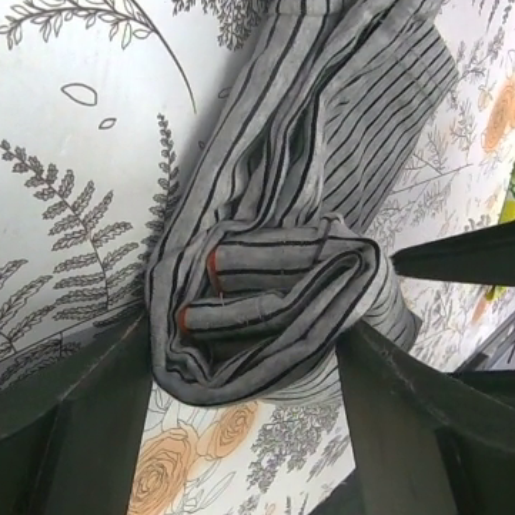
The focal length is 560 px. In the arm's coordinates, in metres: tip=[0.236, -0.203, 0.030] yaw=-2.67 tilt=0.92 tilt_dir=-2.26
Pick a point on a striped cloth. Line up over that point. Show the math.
Striped cloth: at (263, 273)
Where the gripper would land: (241, 325)
Offset right in the picture ≈ 0.004 m
Offset up in the picture ≈ 0.016 m
Picture right, in the arm's axes = (cos(yaw), sin(yaw)) = (cos(-2.67), sin(-2.67)) = (-0.891, -0.454)
Picture up, in the arm's axes = (-sin(yaw), cos(yaw)) = (0.454, -0.891)
Move = offset right × picture right + offset up × picture up = 0.004 × (-0.891, -0.454) + 0.016 × (0.454, -0.891) = (0.004, -0.016) m
Goal = tip + move = (0.236, -0.203) + (0.004, -0.016) = (0.240, -0.219) m
Distance to move = √(0.004² + (-0.016)²) = 0.016 m
Already lined up (within 0.02 m)? 0.016 < 0.02, so yes
